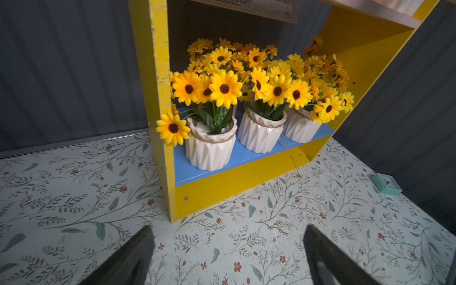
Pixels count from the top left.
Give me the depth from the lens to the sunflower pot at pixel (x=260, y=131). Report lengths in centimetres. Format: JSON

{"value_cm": 32}

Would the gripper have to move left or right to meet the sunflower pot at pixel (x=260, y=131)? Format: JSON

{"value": "right"}

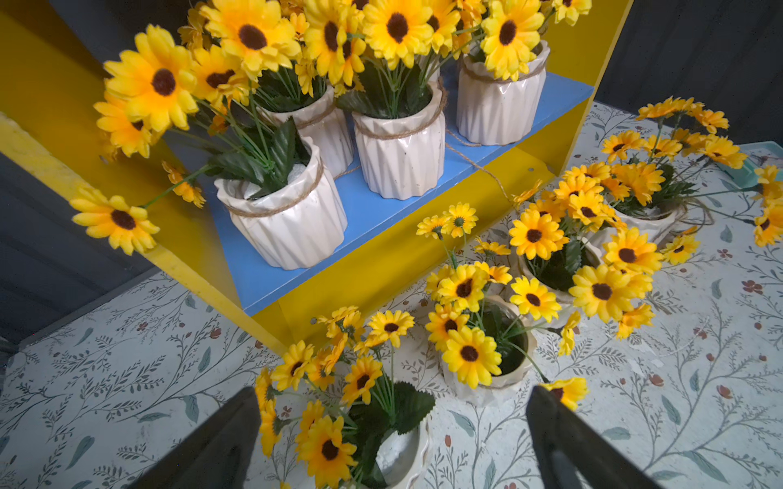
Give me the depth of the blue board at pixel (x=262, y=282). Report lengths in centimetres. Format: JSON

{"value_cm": 25}

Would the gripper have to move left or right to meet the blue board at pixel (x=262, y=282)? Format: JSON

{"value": "left"}

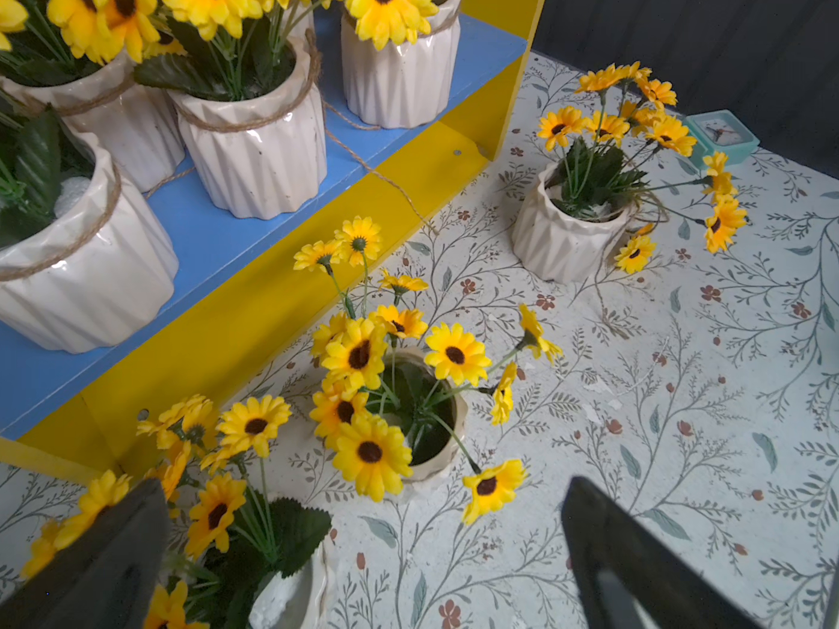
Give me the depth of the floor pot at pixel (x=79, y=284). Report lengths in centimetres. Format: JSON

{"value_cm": 19}

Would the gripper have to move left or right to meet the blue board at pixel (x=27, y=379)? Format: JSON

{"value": "left"}

